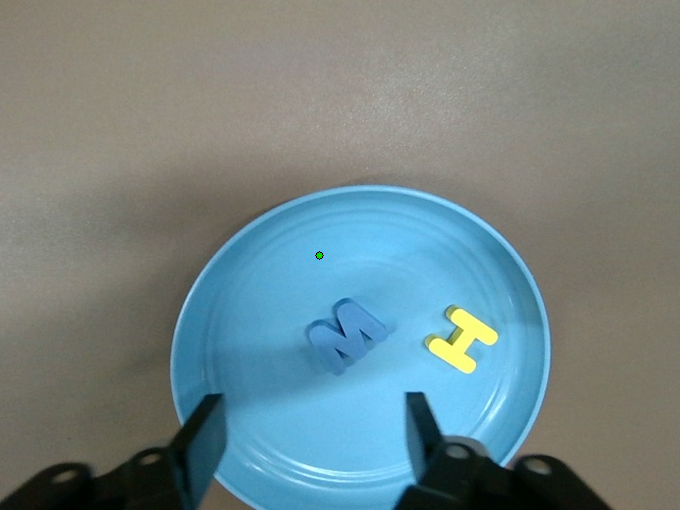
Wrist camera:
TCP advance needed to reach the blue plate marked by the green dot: 2.4 in.
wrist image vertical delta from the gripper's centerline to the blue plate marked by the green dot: Up 2.1 in.
